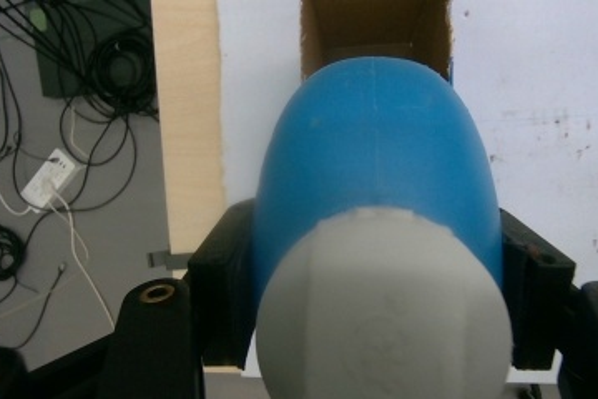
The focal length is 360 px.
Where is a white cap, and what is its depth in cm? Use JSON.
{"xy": [382, 311], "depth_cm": 5.2}
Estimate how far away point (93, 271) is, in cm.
119.7
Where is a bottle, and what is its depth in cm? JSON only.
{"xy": [377, 158], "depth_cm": 6.5}
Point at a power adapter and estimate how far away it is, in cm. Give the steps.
Position in the image: (47, 177)
Edge pixels: (38, 170), (62, 190)
Apparent span = sqrt((62 - 38)^2 + (190 - 170)^2) = 31 px
Physical span ≈ 10.5 cm
Depth = focal length * physical span / apparent span = 360 * 10.5 / 31 = 121.9 cm
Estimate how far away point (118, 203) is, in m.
1.163
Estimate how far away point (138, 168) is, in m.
1.144
